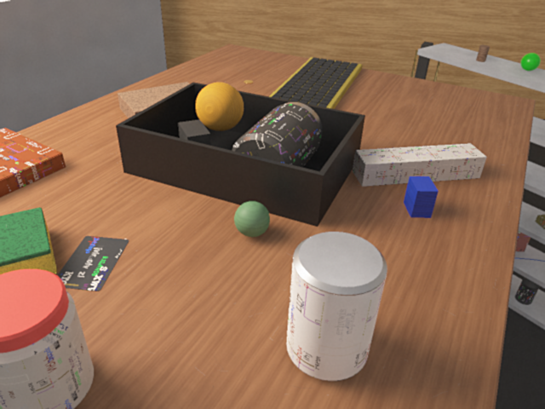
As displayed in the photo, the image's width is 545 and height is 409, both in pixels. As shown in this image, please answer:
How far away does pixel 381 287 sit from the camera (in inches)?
13.84

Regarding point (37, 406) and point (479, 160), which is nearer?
point (37, 406)

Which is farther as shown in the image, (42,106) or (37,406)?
(42,106)

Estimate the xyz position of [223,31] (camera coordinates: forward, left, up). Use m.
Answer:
(3.178, 0.339, 1.199)

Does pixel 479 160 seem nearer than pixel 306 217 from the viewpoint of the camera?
No

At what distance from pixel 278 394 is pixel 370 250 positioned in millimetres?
143

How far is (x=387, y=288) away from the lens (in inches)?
19.32

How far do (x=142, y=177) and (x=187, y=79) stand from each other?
42.4 centimetres

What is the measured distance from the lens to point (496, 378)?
402 mm

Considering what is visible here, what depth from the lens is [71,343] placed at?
1.111 ft

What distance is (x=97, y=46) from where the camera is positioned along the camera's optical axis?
3.818 ft

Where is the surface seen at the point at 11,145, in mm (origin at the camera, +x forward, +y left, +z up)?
(681, 387, 88)

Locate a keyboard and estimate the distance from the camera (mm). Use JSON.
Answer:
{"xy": [319, 83], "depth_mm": 972}

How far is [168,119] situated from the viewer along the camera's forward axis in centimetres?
73.2

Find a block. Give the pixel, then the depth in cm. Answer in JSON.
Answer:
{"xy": [420, 197], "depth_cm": 58.3}

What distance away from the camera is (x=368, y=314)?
1.164 ft

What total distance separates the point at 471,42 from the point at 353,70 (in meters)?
2.404

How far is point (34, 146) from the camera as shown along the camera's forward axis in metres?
0.681

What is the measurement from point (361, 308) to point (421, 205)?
28.6 cm
